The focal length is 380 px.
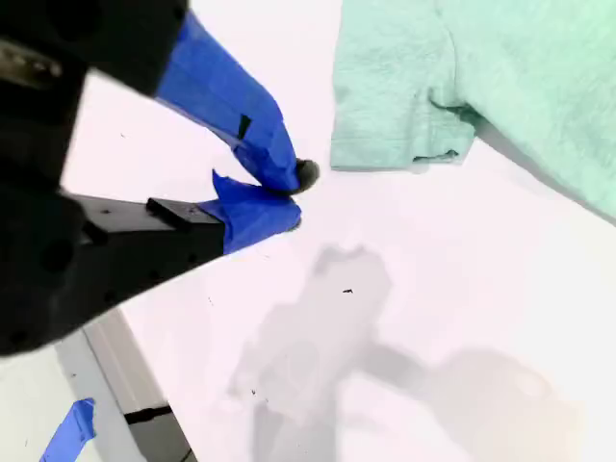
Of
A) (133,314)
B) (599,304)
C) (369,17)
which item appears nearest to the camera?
(599,304)

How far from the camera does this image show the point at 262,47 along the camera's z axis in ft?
0.708

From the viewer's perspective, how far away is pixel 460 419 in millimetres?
137

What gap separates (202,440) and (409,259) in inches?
6.18

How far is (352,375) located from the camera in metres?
0.164

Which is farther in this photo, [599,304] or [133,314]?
[133,314]

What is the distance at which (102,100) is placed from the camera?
30.9 cm

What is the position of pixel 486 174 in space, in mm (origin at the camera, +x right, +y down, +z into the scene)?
(66, -23, 141)

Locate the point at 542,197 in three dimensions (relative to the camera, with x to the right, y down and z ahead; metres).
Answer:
(0.080, -0.013, 0.130)

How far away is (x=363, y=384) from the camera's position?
16.1 centimetres

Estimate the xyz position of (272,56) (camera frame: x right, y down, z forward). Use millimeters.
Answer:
(-21, -100, 211)

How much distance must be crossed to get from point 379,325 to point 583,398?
0.071 m

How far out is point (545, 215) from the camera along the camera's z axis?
129 millimetres

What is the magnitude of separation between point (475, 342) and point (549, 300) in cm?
2.8

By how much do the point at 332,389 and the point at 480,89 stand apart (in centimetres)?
13.6

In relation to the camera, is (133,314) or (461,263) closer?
(461,263)

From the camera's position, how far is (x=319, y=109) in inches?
7.46

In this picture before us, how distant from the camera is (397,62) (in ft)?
0.525

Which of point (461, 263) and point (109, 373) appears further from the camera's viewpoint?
point (109, 373)

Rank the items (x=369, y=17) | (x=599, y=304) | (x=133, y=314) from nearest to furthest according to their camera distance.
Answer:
(x=599, y=304) → (x=369, y=17) → (x=133, y=314)

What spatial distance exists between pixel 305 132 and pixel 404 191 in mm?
63

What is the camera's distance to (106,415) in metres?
0.258

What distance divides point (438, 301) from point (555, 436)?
0.055m
